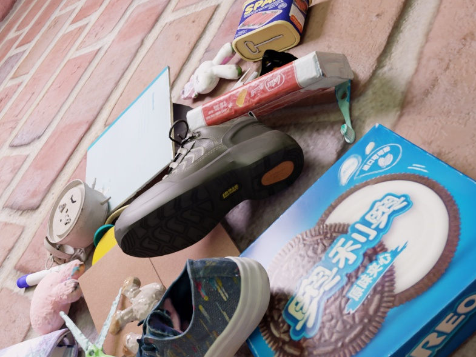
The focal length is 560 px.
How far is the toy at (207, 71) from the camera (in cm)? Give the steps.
Endpoints: (180, 98), (241, 68)
True size ~ 11.2 cm
Size in the image = sqrt((241 - 180)**2 + (98 - 68)**2) = 68 px
Distance from the camera = focal length * true size / size in the image = 560 * 11.2 / 68 = 92.2 cm
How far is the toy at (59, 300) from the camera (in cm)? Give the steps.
Endpoints: (79, 260), (34, 331)
True size ~ 11.9 cm
Size in the image = sqrt((79 - 34)**2 + (331 - 260)**2) = 84 px
Distance from the camera = focal length * true size / size in the image = 560 * 11.9 / 84 = 79.3 cm
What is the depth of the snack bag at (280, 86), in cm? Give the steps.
Endpoints: (187, 122), (347, 58)
True size ~ 22.5 cm
Size in the image = sqrt((347 - 187)**2 + (122 - 58)**2) = 172 px
Distance from the camera = focal length * true size / size in the image = 560 * 22.5 / 172 = 73.3 cm
